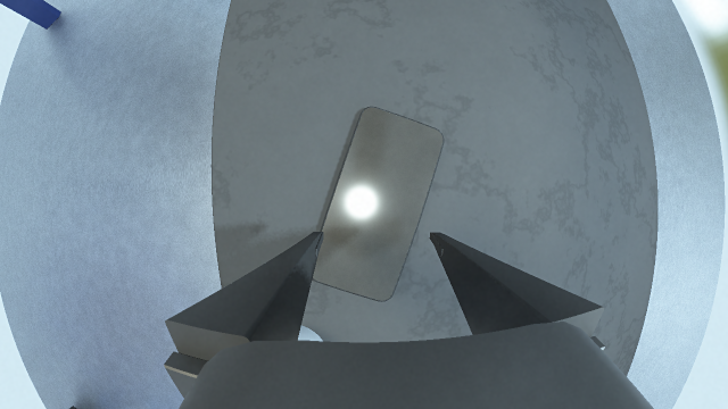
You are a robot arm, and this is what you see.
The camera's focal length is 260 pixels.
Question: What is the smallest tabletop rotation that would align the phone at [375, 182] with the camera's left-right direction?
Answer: approximately 71 deg

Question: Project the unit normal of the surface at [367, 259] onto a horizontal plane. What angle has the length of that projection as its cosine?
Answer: approximately 90 deg

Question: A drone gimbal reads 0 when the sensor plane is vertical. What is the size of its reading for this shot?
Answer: approximately 88 deg

